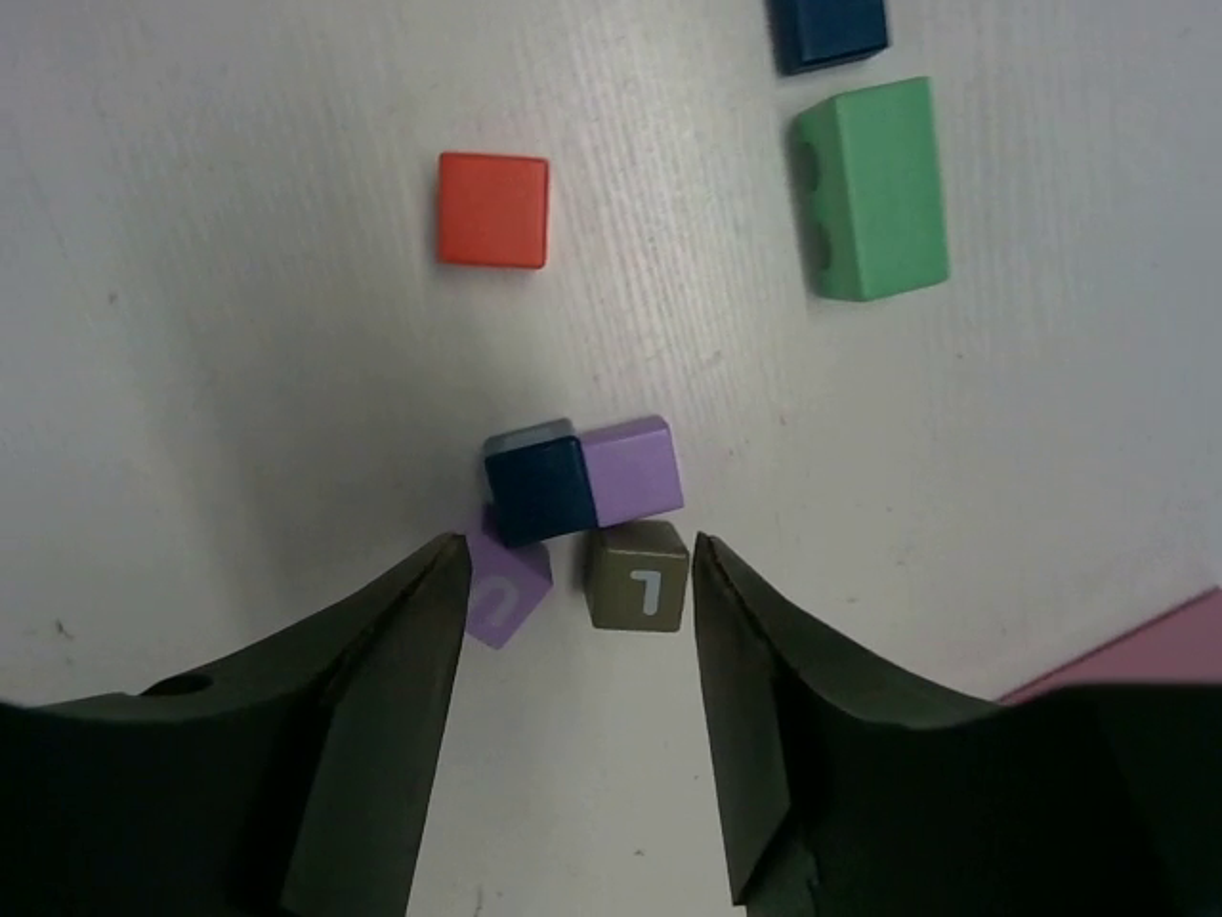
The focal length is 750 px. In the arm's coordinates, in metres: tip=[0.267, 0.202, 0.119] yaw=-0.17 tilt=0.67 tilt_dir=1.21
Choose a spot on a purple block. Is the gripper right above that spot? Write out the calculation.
Purple block: pixel (631, 457)
Going straight down, the gripper lands at: (553, 464)
Gap right in the picture ≈ 0.026 m
Gap up in the picture ≈ -0.002 m
Picture right, in the arm's axes = (cos(yaw), sin(yaw)) = (cos(-0.17), sin(-0.17)) = (0.986, -0.169)
Picture up, in the arm's axes = (-sin(yaw), cos(yaw)) = (0.169, 0.986)
Move = gap right × picture right + gap up × picture up = 0.026 × (0.986, -0.169) + (-0.002) × (0.169, 0.986) = (0.025, -0.006) m
Goal = tip + move = (0.267, 0.202) + (0.025, -0.006) = (0.292, 0.196) m
Length of the move = √(0.025² + (-0.006)²) = 0.026 m
Lined up (within 0.02 m)? 0.026 ≥ 0.02, so no
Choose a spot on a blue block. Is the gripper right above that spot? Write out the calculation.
Blue block: pixel (821, 33)
Going straight down, the gripper lands at: (553, 464)
Gap right in the picture ≈ 0.080 m
Gap up in the picture ≈ 0.125 m
Picture right, in the arm's axes = (cos(yaw), sin(yaw)) = (cos(-0.17), sin(-0.17)) = (0.986, -0.169)
Picture up, in the arm's axes = (-sin(yaw), cos(yaw)) = (0.169, 0.986)
Move = gap right × picture right + gap up × picture up = 0.080 × (0.986, -0.169) + 0.125 × (0.169, 0.986) = (0.100, 0.110) m
Goal = tip + move = (0.267, 0.202) + (0.100, 0.110) = (0.367, 0.312) m
Length of the move = √(0.100² + 0.110²) = 0.149 m
Lined up (within 0.02 m)? 0.149 ≥ 0.02, so no
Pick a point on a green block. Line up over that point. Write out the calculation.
Green block: pixel (875, 214)
Going straight down, the gripper lands at: (553, 464)
Gap right in the picture ≈ 0.094 m
Gap up in the picture ≈ 0.073 m
Picture right, in the arm's axes = (cos(yaw), sin(yaw)) = (cos(-0.17), sin(-0.17)) = (0.986, -0.169)
Picture up, in the arm's axes = (-sin(yaw), cos(yaw)) = (0.169, 0.986)
Move = gap right × picture right + gap up × picture up = 0.094 × (0.986, -0.169) + 0.073 × (0.169, 0.986) = (0.105, 0.056) m
Goal = tip + move = (0.267, 0.202) + (0.105, 0.056) = (0.372, 0.258) m
Length of the move = √(0.105² + 0.056²) = 0.119 m
Lined up before moving (within 0.02 m)? 0.119 ≥ 0.02, so no
